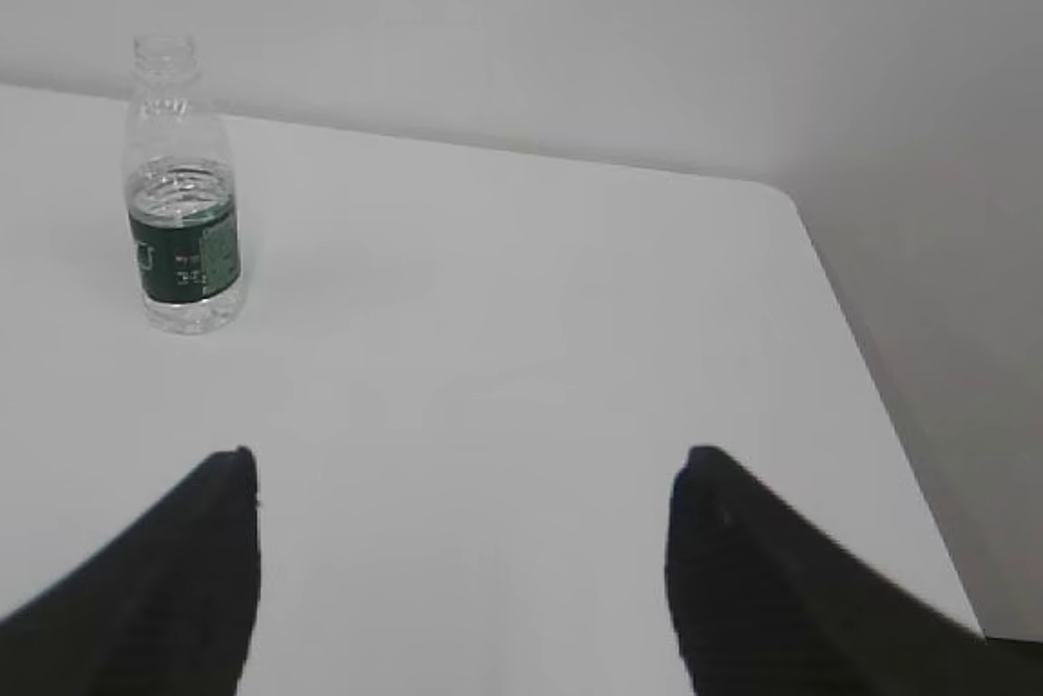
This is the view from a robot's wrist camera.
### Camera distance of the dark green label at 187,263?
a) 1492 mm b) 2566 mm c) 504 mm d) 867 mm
c

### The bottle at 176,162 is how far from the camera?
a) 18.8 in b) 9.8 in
a

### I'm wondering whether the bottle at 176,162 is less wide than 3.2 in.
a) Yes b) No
a

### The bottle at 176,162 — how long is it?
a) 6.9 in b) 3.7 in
a

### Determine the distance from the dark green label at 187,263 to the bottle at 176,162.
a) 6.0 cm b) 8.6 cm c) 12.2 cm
a

